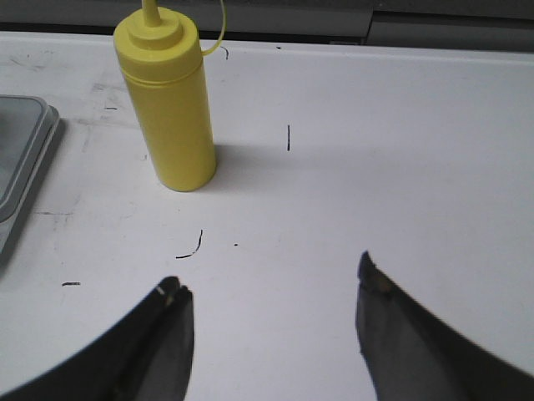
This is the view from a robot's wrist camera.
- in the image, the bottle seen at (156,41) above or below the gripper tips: above
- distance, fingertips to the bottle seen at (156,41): 22.6 cm
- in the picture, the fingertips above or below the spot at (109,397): above
